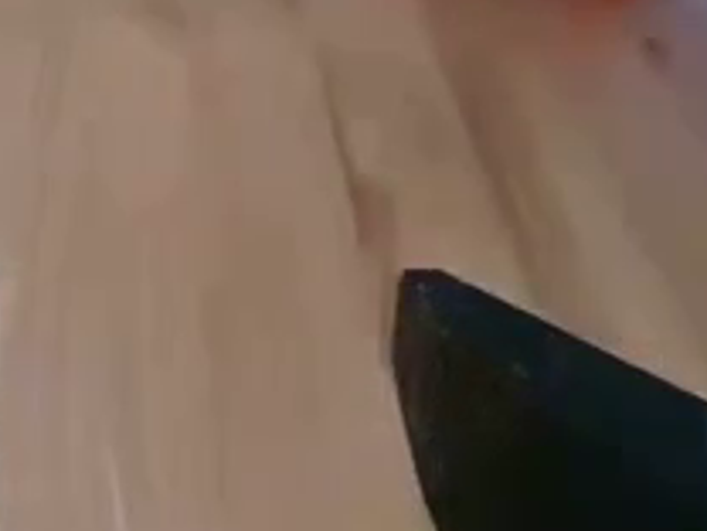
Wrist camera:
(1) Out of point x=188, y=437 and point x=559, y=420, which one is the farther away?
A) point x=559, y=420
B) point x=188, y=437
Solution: B
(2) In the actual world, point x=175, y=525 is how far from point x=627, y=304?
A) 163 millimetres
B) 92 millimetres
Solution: A
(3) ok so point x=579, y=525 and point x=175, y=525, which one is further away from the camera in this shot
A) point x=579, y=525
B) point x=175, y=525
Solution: B
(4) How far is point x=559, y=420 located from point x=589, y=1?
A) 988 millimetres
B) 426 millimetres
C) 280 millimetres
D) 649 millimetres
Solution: B
